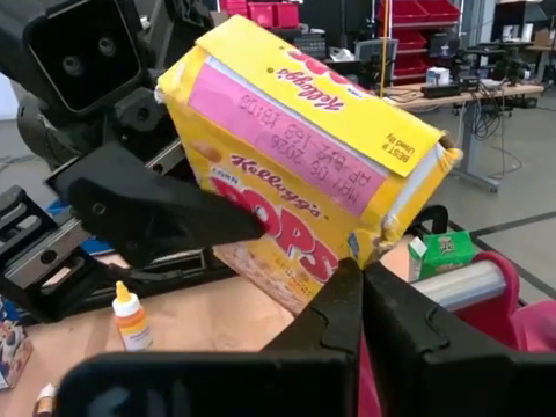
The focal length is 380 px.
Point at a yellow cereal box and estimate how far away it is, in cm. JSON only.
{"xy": [326, 160], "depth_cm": 9.9}
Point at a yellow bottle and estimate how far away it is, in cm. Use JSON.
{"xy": [130, 317], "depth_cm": 43.7}
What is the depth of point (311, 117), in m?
0.101
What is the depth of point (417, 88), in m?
2.715
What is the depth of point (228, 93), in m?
0.105
